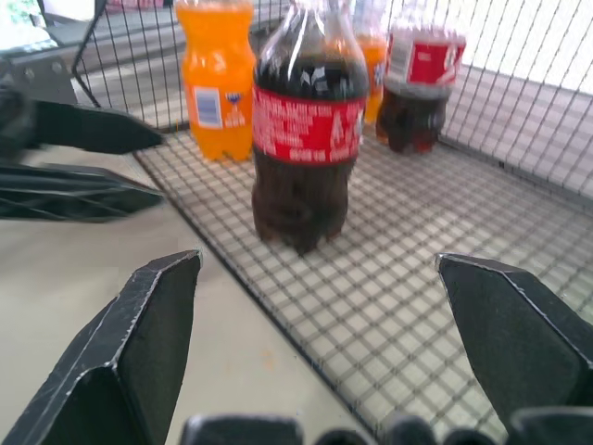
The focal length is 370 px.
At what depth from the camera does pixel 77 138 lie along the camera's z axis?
0.227 metres

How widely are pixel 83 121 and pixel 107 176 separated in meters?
0.052

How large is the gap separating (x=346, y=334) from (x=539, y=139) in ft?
0.897

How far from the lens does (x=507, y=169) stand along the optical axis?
13.00 inches

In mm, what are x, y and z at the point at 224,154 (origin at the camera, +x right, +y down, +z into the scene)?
(-59, -60, 318)

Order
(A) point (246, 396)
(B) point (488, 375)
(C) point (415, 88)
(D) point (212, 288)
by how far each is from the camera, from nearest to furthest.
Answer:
1. (B) point (488, 375)
2. (A) point (246, 396)
3. (D) point (212, 288)
4. (C) point (415, 88)

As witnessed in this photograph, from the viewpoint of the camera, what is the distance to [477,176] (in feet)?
1.053

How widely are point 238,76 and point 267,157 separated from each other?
0.108 m

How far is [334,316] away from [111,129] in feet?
0.584

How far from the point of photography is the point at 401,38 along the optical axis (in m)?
0.295

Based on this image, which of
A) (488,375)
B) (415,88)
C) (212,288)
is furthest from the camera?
(415,88)

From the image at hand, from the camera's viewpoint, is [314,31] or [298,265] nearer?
[314,31]

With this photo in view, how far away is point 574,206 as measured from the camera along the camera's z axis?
291mm

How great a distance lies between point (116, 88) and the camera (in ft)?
1.301

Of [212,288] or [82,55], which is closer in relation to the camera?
[212,288]

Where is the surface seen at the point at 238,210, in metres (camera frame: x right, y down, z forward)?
(-0.040, -0.009, 0.274)

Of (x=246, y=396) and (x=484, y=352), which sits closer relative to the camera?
(x=484, y=352)

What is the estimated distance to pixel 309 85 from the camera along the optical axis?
180 mm

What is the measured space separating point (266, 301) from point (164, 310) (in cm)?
14.1

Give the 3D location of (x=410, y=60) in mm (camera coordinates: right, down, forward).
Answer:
(95, -132, 295)

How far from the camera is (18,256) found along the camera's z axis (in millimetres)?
227

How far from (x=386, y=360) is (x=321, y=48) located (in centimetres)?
16.0

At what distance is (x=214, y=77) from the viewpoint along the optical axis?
27.5 centimetres
